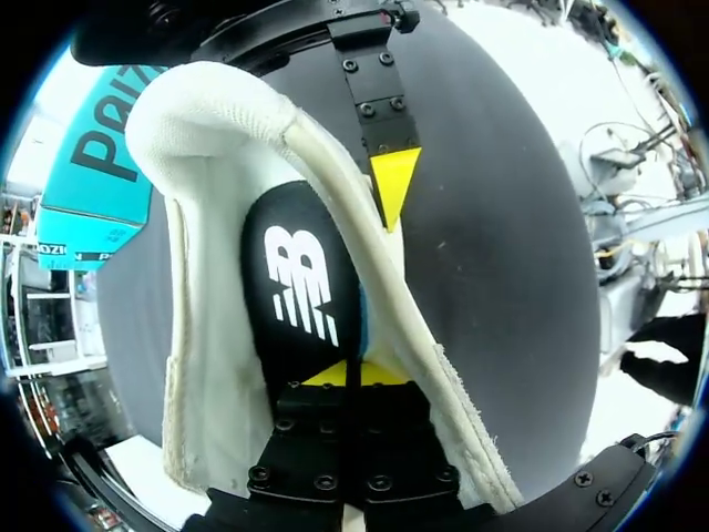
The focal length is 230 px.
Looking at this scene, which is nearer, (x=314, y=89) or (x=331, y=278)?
(x=331, y=278)

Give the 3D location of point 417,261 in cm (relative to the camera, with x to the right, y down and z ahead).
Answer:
(3.4, -0.7, 12.9)

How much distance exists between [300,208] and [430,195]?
75mm

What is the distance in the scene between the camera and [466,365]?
4.74 inches

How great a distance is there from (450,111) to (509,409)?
208mm

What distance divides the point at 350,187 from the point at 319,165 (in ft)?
0.043

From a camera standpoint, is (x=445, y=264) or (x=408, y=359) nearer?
(x=408, y=359)

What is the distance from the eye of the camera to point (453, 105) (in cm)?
12.5

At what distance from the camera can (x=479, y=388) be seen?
11.8 cm

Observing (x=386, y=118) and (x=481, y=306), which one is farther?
(x=481, y=306)

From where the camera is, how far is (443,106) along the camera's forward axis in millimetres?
127

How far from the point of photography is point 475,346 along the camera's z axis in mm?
120

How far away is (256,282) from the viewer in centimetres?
11.4

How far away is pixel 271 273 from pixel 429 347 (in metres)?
0.080

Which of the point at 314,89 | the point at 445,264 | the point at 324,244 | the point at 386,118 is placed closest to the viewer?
the point at 386,118

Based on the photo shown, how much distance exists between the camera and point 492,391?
11.6 centimetres

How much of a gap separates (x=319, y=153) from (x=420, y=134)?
9.6 centimetres

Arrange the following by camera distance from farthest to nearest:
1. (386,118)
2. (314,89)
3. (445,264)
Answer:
(314,89) → (445,264) → (386,118)

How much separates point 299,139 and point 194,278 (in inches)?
2.97

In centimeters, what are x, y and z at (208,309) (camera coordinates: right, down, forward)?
(-7.1, 1.8, 9.5)

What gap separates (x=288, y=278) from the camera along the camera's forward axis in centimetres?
10.9

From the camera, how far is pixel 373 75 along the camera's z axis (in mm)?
65

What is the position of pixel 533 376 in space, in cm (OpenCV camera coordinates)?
(11.6, 6.8, 11.0)
